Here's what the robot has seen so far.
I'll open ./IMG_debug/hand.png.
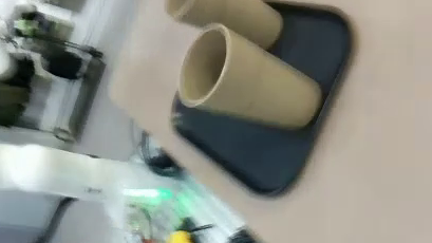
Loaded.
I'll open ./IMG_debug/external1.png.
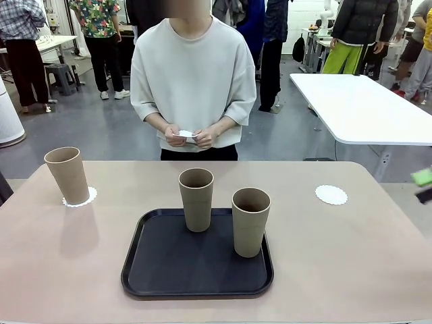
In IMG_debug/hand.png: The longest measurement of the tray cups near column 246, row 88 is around 17 cm.
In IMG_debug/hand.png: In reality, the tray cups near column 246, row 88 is 8 cm wide.
